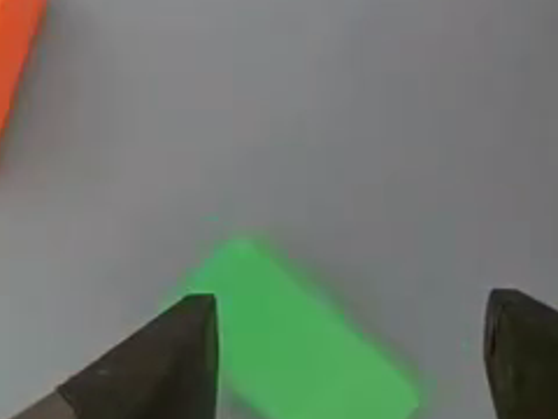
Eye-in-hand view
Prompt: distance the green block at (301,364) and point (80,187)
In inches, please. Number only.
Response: 2.8

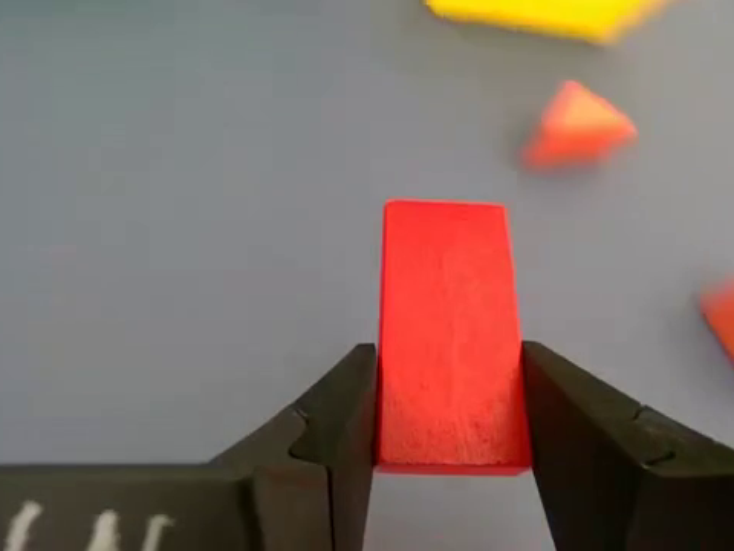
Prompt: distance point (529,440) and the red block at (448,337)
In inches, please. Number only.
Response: 1.0

